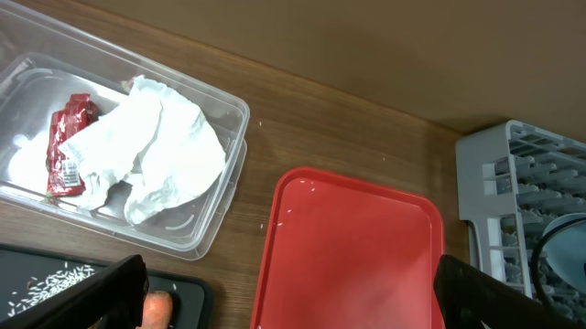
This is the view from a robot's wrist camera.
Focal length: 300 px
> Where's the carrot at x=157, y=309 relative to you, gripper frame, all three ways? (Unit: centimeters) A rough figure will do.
15 centimetres left / 22 centimetres down / 15 centimetres forward
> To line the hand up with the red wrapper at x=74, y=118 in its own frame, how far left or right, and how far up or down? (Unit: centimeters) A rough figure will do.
27 centimetres left / 4 centimetres down
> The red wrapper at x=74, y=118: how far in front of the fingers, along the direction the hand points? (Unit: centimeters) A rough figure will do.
28 centimetres
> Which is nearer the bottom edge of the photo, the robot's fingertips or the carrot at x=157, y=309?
the carrot at x=157, y=309
